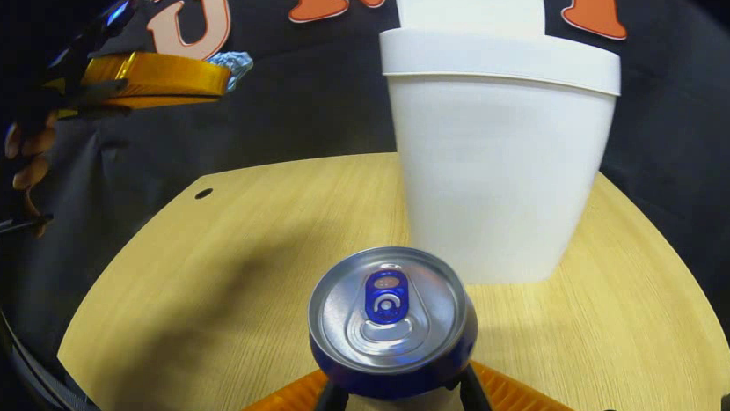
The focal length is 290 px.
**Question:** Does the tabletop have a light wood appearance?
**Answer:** Yes, the tabletop has a light wood appearance.

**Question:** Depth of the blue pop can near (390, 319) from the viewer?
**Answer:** roughly 8 cm

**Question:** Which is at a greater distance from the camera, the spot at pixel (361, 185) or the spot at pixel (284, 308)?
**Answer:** the spot at pixel (361, 185)

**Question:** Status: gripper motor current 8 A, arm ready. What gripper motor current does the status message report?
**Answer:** The status message reports a gripper motor current of 8 A.

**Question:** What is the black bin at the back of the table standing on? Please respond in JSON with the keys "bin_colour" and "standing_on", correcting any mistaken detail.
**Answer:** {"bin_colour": "white, not black", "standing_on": "the tabletop"}

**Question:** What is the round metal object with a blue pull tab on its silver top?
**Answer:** A drink can

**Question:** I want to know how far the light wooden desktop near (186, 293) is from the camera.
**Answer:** roughly 30 cm

